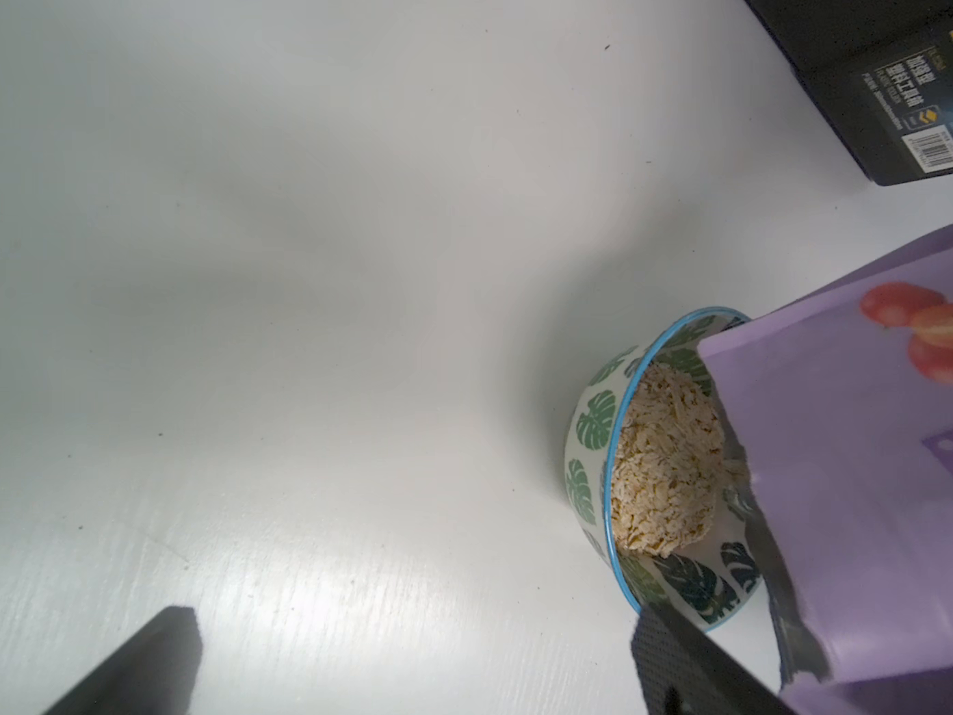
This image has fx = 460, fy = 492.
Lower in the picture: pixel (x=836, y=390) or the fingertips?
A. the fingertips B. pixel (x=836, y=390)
A.
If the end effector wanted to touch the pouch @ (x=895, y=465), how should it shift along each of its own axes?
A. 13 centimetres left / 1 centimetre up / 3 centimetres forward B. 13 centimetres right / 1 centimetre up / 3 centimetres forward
B.
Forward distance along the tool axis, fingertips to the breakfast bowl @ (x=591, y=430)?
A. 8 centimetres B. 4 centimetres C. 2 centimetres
A.
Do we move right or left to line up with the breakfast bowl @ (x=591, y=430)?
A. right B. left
A.
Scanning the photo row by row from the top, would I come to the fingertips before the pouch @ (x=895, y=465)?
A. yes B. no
B.
